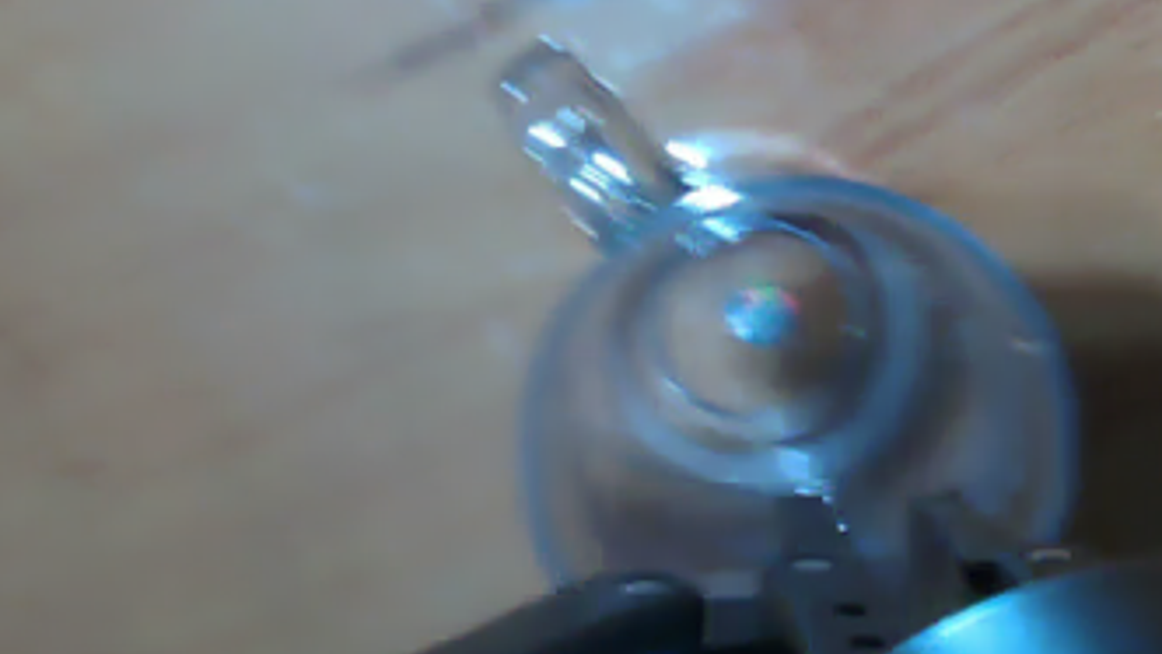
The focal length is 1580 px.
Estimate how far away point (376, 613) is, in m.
0.403
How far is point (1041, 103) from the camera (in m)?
0.382
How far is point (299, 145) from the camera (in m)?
0.392
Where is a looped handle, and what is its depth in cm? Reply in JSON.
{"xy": [603, 162], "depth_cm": 38.9}
